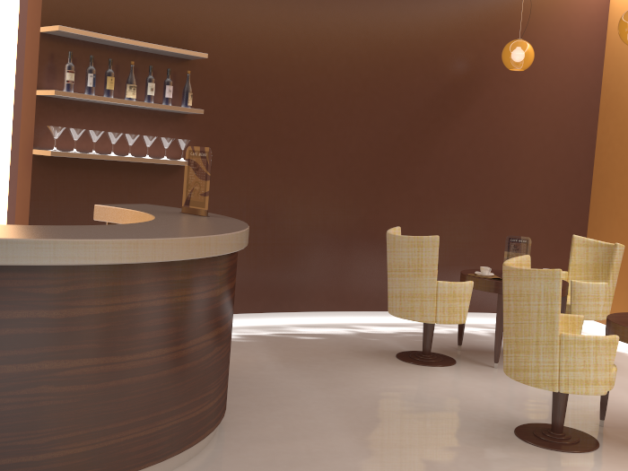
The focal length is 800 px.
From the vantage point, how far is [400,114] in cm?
759

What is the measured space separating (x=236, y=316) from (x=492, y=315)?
9.09ft

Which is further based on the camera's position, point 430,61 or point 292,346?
point 430,61

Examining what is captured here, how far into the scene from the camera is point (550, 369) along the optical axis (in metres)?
4.26

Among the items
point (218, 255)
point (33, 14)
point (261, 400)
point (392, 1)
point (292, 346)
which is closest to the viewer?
point (218, 255)

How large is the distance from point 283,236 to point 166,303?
3.75 meters

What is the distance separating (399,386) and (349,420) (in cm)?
90

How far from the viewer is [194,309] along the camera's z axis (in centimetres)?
368

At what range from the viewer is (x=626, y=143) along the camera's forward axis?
25.4 ft

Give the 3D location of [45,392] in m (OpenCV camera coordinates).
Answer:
(-1.04, 0.61, 3.13)

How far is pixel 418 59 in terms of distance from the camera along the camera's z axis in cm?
759

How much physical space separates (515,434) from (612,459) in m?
0.55

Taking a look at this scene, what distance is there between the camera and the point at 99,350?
3251 mm

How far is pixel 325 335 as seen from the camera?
695 cm

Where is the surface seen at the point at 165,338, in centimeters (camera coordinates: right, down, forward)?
(-65, 45, 352)

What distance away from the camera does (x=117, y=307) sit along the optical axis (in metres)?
3.29

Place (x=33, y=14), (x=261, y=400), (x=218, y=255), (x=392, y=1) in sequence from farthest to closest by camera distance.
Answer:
(x=392, y=1)
(x=33, y=14)
(x=261, y=400)
(x=218, y=255)

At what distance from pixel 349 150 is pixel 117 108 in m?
2.24

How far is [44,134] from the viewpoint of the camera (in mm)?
5786

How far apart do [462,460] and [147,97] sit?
3656 mm

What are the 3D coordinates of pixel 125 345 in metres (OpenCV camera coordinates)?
(-0.78, 0.46, 3.34)

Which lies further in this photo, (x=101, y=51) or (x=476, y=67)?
(x=476, y=67)

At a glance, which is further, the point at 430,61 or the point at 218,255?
the point at 430,61
